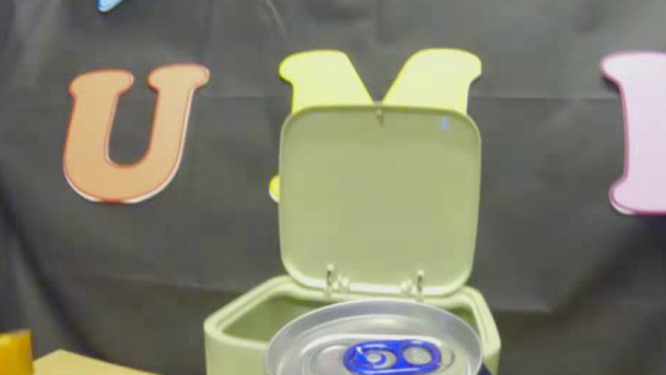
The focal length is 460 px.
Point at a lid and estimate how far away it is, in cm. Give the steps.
Position in the image: (381, 160)
Endpoints: (282, 197), (478, 203)
Size in the image = sqrt((478 - 282)^2 + (203 - 197)^2) = 196 px
True size: about 18.9 cm
Distance = focal length * true size / size in the image = 460 * 18.9 / 196 = 44.4 cm
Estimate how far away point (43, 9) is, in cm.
71.2
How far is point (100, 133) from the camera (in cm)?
74.3
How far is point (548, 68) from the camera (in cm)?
68.0
